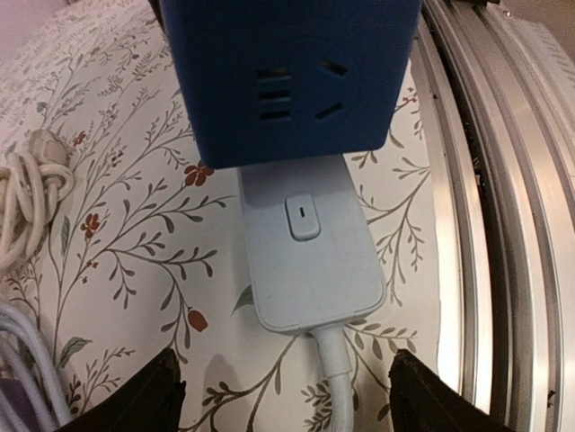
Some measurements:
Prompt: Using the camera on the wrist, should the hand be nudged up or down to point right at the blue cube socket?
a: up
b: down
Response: a: up

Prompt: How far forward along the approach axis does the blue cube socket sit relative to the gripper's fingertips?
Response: 1.3 cm

